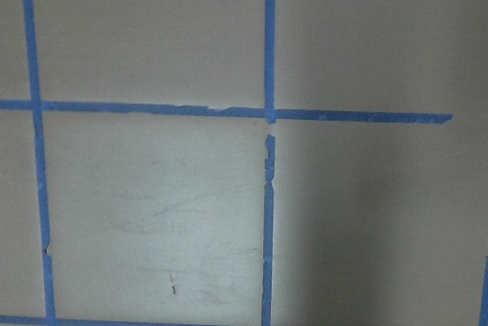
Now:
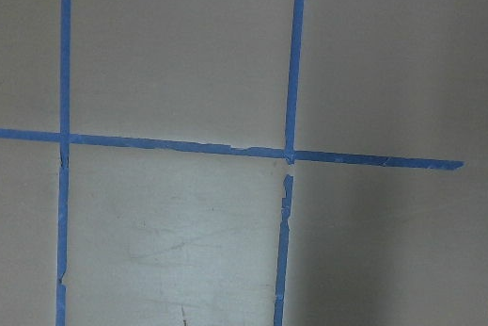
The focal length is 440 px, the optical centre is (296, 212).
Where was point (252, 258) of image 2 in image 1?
[237, 222]
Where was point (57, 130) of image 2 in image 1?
[28, 98]
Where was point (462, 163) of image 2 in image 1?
[451, 116]
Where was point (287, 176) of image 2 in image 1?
[268, 136]
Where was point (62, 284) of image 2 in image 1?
[47, 254]
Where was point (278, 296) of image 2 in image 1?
[266, 259]
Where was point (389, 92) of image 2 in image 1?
[373, 42]
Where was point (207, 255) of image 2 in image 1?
[191, 221]
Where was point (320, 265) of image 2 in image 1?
[307, 227]
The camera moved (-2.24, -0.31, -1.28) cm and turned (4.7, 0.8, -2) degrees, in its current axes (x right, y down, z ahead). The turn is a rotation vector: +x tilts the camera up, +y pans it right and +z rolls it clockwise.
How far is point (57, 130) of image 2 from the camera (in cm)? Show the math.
Same point in image 1: (28, 98)
Lens distortion: small
With the camera's turn undone = (28, 98) rotated by (-4.7, -0.8, 2) degrees = (28, 126)
Shift in x = 28 - 57 = -29 px
Pixels from centre = 28 - 296 = -268 px
Depth = (focal length · move right - pixels from centre · move ahead) / shift = (440 · (-2.24) - (-268) · (-1.28)) / (-29) = (-985.6 - 343.04) / (-29) = -1328.64 / (-29) = 45.8 cm
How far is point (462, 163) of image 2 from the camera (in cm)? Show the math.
Same point in image 1: (451, 116)
Lens distortion: small
With the camera's turn undone = (451, 116) rotated by (-4.7, -0.8, 2) degrees = (445, 159)
Shift in x = 445 - 462 = -17 px
Pixels from centre = 445 - 296 = 149 px
Depth = (focal length · move right - pixels from centre · move ahead) / shift = (440 · (-2.24) - 149 · (-1.28)) / (-17) = (-985.6 - (-190.72)) / (-17) = -794.88 / (-17) = 46.8 cm
